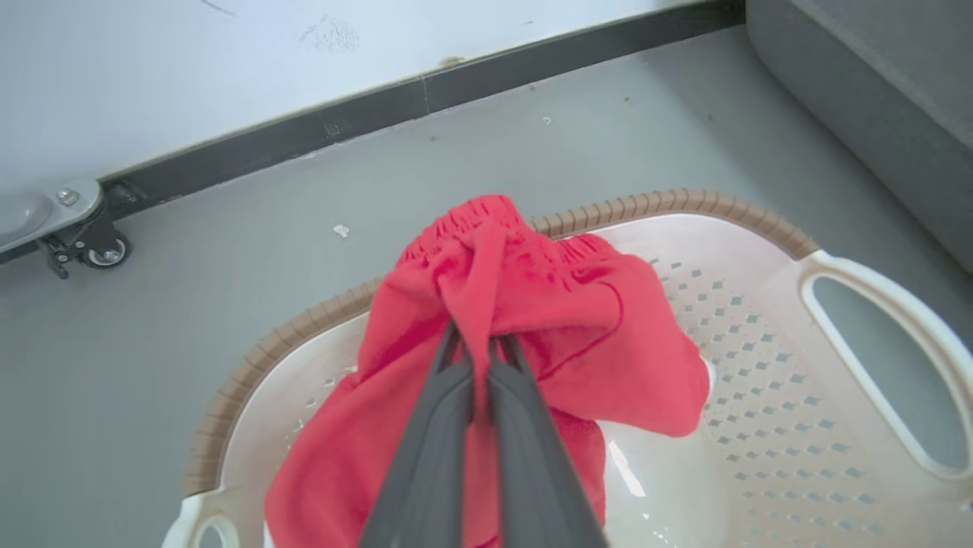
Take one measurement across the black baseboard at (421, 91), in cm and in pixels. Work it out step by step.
Actual span ~ 4.2 cm
Edges: (417, 78), (428, 114)
Span in pixels = sqrt((428 - 417)**2 + (114 - 78)**2) = 38 px
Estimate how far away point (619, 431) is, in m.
0.273
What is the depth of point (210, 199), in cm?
39.0
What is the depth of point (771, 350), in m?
0.199
